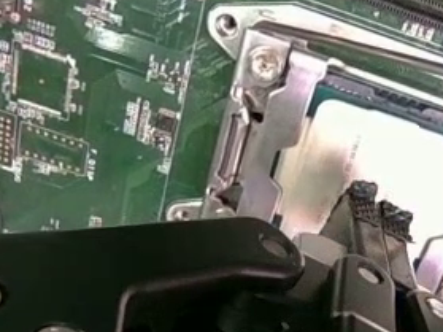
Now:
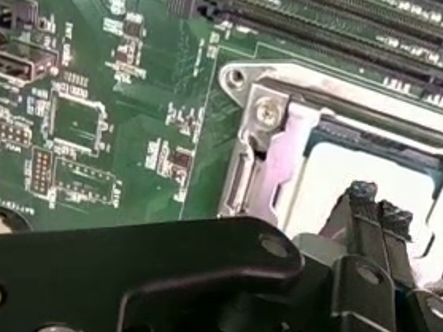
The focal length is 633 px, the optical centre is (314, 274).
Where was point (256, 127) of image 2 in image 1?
[251, 83]
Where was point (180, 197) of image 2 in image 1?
[164, 168]
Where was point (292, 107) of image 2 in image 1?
[294, 57]
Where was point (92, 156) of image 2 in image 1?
[62, 120]
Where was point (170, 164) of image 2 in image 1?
[152, 129]
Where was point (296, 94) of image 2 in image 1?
[298, 41]
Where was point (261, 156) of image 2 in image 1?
[257, 117]
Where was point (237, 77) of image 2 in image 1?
[229, 22]
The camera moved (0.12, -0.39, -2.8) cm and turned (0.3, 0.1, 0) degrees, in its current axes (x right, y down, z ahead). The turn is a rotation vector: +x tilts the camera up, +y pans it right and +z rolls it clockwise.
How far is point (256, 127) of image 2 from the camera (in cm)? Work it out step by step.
Same point in image 1: (251, 83)
Lens distortion: small
Without the rotation = (251, 83) rotated by (-0.3, -0.1, 0) degrees = (250, 87)
Shift in y = 87 - 127 = -40 px
Pixels from centre = 87 - 274 = -187 px
Depth = (focal length * move down - pixels from centre * move ahead) / shift = (633 * (-0.39) - (-187) * (-2.8)) / (-40) = (-246.87 - 523.6) / (-40) = -770.47 / (-40) = 19.3 cm
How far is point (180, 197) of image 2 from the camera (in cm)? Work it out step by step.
Same point in image 1: (164, 168)
Lens distortion: small
Without the rotation = (164, 168) rotated by (-0.3, -0.1, 0) degrees = (163, 171)
Shift in y = 171 - 197 = -26 px
Pixels from centre = 171 - 274 = -103 px
Depth = (focal length * move down - pixels from centre * move ahead) / shift = (633 * (-0.39) - (-103) * (-2.8)) / (-26) = (-246.87 - 288.4) / (-26) = -535.27 / (-26) = 20.6 cm
